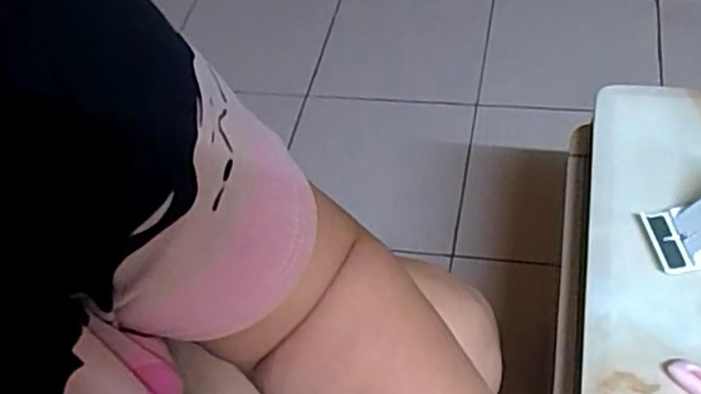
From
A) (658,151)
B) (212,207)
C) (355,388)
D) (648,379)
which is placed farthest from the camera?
(658,151)

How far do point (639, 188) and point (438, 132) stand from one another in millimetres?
647

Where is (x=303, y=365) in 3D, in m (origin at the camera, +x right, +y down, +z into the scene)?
(-0.022, 0.081, 0.346)

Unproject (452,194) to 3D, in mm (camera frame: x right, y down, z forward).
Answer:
(164, -4, 1133)

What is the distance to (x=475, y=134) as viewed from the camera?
1135 mm

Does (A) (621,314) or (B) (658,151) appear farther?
(B) (658,151)

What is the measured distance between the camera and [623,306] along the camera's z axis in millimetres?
479

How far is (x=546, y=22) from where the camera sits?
1.402 m

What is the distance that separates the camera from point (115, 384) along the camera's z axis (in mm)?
270

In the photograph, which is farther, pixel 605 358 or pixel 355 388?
pixel 605 358

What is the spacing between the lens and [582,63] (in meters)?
1.467

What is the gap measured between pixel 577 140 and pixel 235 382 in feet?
1.301

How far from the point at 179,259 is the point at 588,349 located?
312 mm

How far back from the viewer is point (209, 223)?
0.884 feet

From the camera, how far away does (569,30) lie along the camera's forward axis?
1407mm

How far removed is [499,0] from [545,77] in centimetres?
23.1

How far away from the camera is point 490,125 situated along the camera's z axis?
3.718 ft

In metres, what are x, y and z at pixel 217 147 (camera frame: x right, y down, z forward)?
(-0.049, -0.018, 0.268)

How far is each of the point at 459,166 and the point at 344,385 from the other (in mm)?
825

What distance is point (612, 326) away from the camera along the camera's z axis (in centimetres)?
47.1

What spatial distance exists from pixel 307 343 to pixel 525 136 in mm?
840

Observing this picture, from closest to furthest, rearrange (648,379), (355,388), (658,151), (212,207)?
(212,207) → (355,388) → (648,379) → (658,151)
